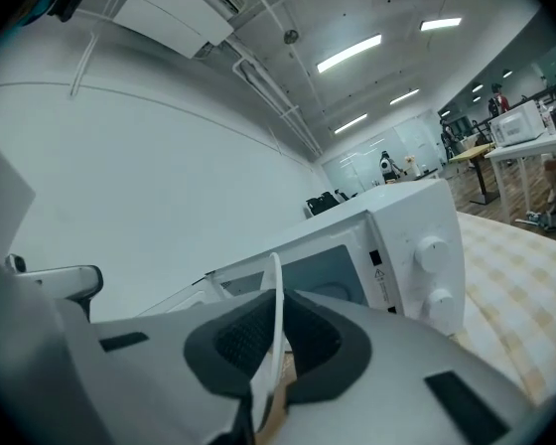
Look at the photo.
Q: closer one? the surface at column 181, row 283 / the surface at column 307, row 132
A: surface at column 181, row 283
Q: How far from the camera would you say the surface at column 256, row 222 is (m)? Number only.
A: 1.14
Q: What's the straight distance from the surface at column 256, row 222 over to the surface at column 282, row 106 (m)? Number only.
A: 2.18
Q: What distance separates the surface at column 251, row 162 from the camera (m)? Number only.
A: 1.47
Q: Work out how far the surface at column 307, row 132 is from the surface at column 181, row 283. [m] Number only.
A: 3.77
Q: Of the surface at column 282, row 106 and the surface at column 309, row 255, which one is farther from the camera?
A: surface at column 282, row 106
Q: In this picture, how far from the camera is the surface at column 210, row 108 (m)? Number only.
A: 1.25
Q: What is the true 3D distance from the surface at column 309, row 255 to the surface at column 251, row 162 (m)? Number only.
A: 1.46
